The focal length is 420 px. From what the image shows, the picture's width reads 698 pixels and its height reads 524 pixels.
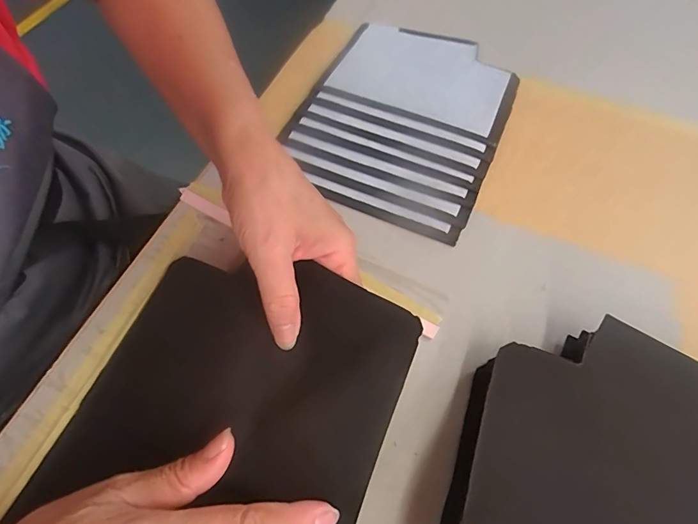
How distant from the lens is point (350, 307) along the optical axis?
0.254m

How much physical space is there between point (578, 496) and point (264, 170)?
23.3 centimetres

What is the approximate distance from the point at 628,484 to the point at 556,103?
0.334 metres

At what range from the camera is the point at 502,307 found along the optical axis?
294 mm

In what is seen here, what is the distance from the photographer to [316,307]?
25.9 cm

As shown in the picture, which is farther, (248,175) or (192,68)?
(192,68)

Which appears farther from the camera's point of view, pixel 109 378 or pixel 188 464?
pixel 109 378

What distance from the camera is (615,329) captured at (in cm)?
25.6

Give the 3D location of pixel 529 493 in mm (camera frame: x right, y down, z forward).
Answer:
(88, 114, 208)

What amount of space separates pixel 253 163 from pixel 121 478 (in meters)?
0.176

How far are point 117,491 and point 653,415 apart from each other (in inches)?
10.94

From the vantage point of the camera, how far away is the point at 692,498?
8.04 inches

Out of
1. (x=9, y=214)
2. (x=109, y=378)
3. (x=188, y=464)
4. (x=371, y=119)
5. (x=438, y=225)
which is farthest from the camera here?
(x=371, y=119)

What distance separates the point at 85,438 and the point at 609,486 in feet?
0.937

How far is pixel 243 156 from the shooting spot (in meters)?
0.240

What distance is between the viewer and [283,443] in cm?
25.0

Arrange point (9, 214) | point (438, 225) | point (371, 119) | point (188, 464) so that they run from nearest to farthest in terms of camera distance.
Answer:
1. point (188, 464)
2. point (9, 214)
3. point (438, 225)
4. point (371, 119)

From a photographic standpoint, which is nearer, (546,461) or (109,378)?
(546,461)

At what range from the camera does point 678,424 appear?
0.224 metres

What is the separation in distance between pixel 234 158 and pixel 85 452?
19.0 cm

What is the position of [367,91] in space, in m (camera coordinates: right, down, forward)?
(0.017, -0.156, 0.387)

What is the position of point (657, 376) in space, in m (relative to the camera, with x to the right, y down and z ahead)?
(0.175, 0.065, 0.240)

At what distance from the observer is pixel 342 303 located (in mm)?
255
